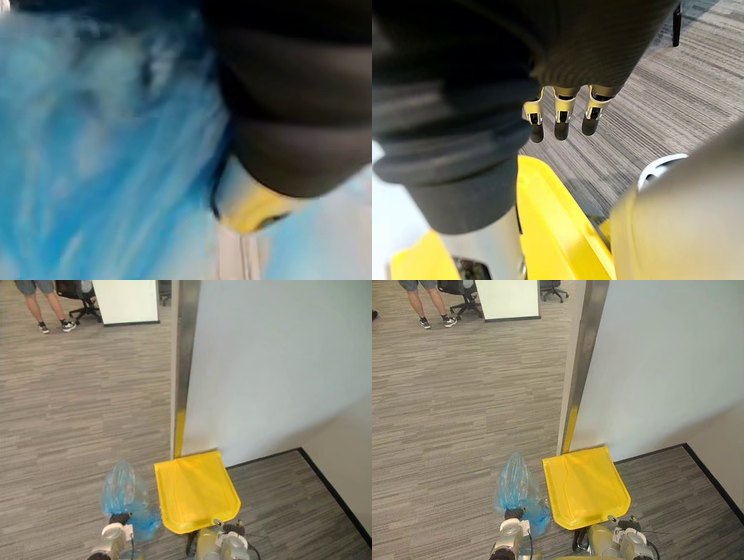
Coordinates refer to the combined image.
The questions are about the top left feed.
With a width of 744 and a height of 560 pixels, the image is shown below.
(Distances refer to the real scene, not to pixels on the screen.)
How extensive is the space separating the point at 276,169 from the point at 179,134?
0.076 feet

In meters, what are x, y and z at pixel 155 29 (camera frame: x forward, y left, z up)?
(0.079, 0.006, 0.022)

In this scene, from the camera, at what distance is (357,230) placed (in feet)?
0.417

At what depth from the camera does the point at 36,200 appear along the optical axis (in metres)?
0.093

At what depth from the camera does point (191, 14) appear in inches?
3.10

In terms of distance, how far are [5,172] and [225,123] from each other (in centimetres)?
5.5

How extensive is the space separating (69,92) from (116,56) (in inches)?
0.51

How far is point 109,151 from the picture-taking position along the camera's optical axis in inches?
3.55

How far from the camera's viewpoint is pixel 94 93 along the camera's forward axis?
8.2 cm

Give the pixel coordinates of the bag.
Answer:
[40, 253]

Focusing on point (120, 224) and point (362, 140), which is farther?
point (120, 224)

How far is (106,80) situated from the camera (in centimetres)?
8.1

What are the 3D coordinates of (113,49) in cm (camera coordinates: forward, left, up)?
(8.0, 1.5, 1.8)

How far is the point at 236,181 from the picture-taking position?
3.51 inches

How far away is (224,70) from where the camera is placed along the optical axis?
77 mm

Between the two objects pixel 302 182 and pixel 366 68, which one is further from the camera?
pixel 302 182

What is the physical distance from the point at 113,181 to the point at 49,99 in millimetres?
24
